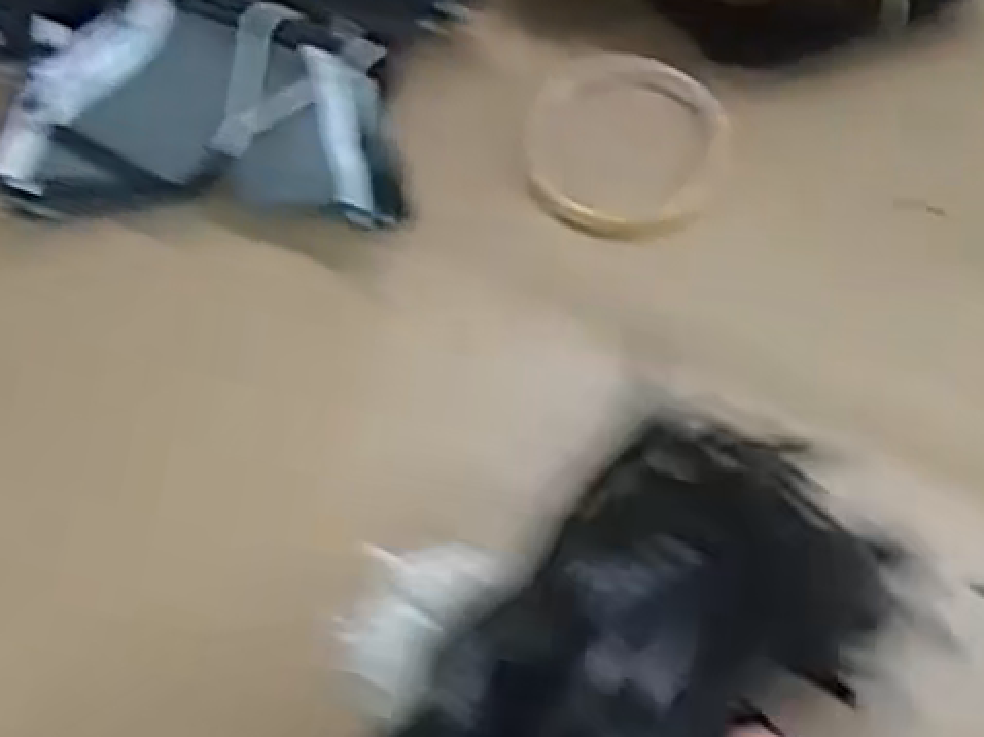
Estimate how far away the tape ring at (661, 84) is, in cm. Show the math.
Endpoints: (521, 142), (730, 142)
True size ≈ 8.7 cm
Size in the image = 730 − 521 = 209 px
Focal length ≈ 1370 px
Depth = focal length × true size ÷ size in the image = 1370 × 8.7 ÷ 209 = 57.0 cm
